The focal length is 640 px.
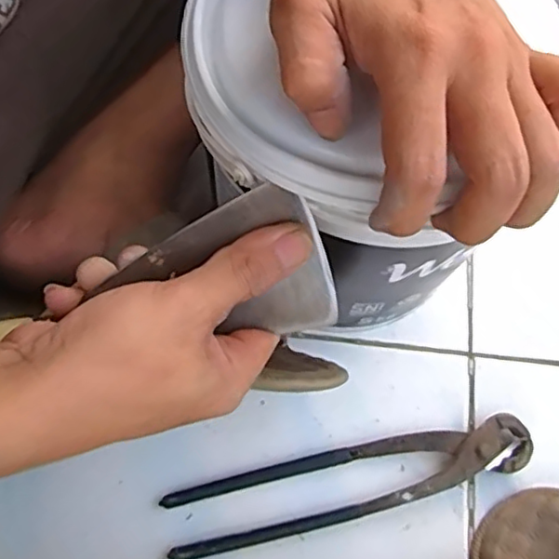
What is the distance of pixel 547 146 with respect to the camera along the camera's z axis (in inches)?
8.07

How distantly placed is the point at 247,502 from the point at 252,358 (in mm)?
160

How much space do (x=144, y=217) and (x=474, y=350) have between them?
0.759 ft

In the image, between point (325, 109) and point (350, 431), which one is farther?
point (350, 431)

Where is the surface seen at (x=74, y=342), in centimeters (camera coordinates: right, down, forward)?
(-6.9, 2.1, 21.4)

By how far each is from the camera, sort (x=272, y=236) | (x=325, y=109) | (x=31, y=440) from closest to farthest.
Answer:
(x=31, y=440), (x=325, y=109), (x=272, y=236)

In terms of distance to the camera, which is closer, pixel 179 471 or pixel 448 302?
pixel 179 471

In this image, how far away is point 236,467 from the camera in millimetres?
395

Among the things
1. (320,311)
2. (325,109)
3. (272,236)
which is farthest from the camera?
(320,311)

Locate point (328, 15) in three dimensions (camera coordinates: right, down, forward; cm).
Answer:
(1.7, -9.0, 21.3)

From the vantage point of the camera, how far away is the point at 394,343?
0.424 metres

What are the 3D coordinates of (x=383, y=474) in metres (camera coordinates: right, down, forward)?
(0.064, 0.120, 0.393)

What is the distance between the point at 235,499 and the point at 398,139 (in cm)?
26.5

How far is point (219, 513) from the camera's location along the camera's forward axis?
1.261ft

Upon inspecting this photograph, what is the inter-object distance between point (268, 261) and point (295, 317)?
3.7 centimetres

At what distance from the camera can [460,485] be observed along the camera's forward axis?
0.397 m

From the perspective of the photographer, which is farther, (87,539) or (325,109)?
(87,539)

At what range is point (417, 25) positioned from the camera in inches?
7.89

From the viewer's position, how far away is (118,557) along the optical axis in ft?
1.247

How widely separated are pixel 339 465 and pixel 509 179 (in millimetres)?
246

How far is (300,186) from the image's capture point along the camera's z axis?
23.9 cm

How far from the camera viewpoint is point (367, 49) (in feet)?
0.685

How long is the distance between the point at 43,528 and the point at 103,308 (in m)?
0.231
